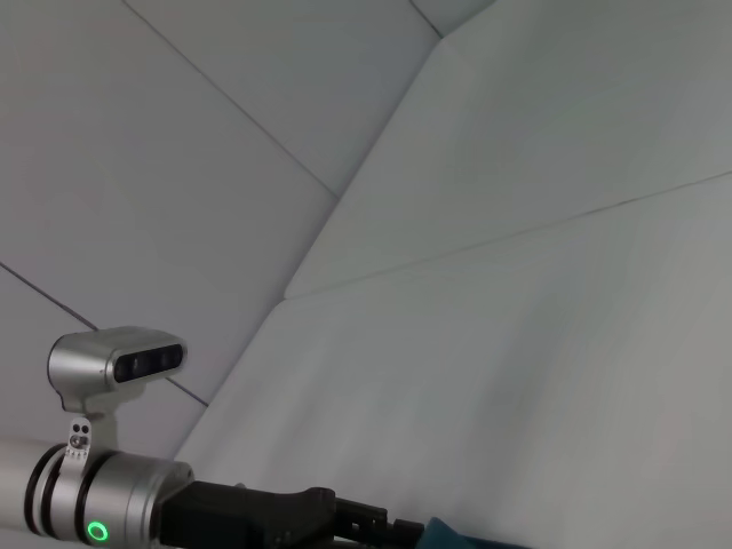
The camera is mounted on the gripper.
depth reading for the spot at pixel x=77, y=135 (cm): 89.4
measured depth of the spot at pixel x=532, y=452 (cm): 42.9
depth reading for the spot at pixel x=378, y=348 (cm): 67.8
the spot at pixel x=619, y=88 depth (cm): 64.5
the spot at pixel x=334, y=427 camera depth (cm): 64.2
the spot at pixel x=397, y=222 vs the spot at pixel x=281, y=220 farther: spot at pixel x=281, y=220
